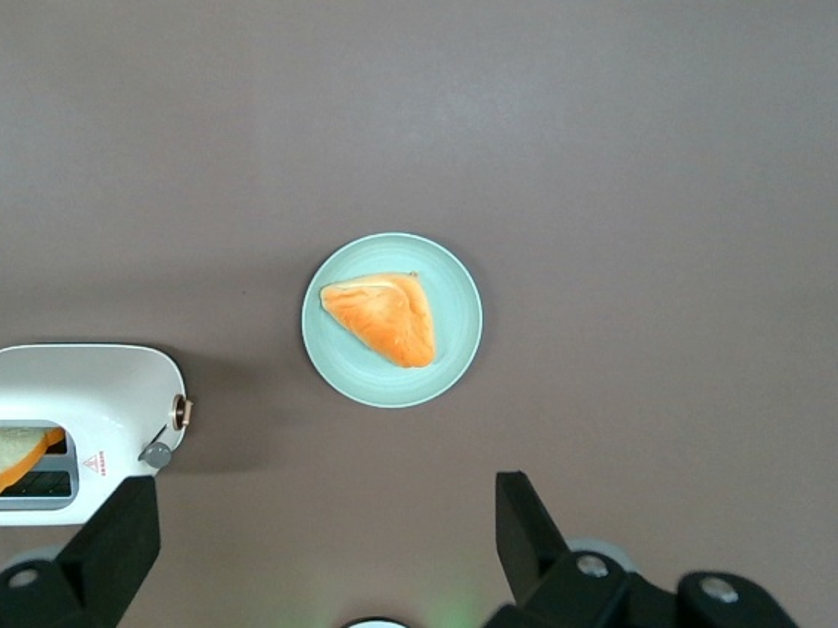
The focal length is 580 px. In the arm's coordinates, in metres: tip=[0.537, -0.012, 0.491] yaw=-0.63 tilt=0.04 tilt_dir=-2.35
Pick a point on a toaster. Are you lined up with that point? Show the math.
Toaster: pixel (118, 404)
Going straight down, the gripper lands at: (363, 248)
Gap right in the picture ≈ -0.225 m
Gap up in the picture ≈ -0.124 m
Picture right, in the arm's axes = (cos(yaw), sin(yaw)) = (cos(-0.63), sin(-0.63)) = (0.808, -0.589)
Picture up, in the arm's axes = (-sin(yaw), cos(yaw)) = (0.589, 0.808)
Move = gap right · picture right + gap up · picture up = -0.225 · (0.808, -0.589) + (-0.124) · (0.589, 0.808) = (-0.255, 0.032) m
New position = tip + move = (0.537, -0.012) + (-0.255, 0.032) = (0.282, 0.020) m
Distance to move = √((-0.255)² + 0.032²) = 0.257 m
Lined up (within 0.02 m)? 0.257 ≥ 0.02, so no
